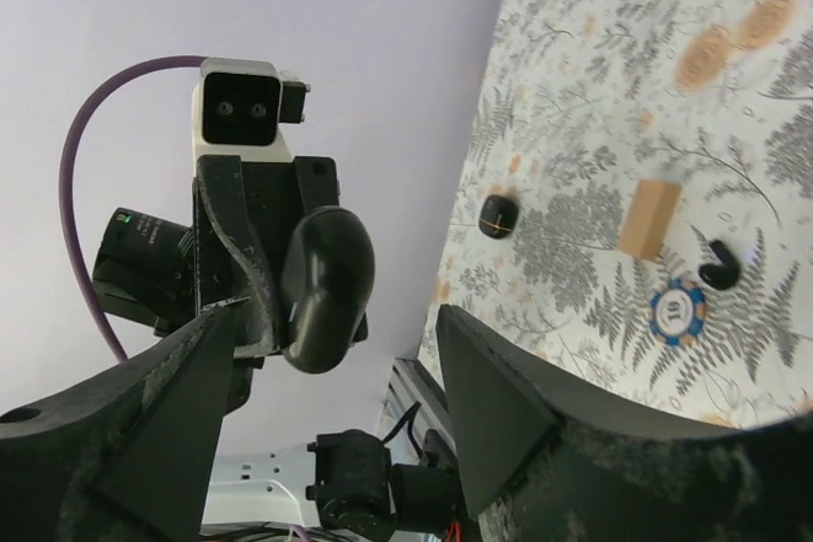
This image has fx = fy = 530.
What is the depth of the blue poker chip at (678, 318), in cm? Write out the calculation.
True size ≈ 4.0 cm
Endpoints: (678, 278), (678, 345)
Size in the image = 345 - 278 = 67 px
Distance from the camera = focal length · true size / size in the image = 530 · 4.0 / 67 = 31.6 cm
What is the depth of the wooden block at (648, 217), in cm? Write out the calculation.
True size ≈ 4.9 cm
Endpoints: (634, 256), (661, 182)
Size in the image = √((661 - 634)² + (256 - 182)²) = 79 px
Distance from the camera = focal length · true size / size in the image = 530 · 4.9 / 79 = 32.9 cm
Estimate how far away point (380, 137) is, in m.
0.784
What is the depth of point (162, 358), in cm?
10.3
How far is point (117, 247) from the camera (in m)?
0.322
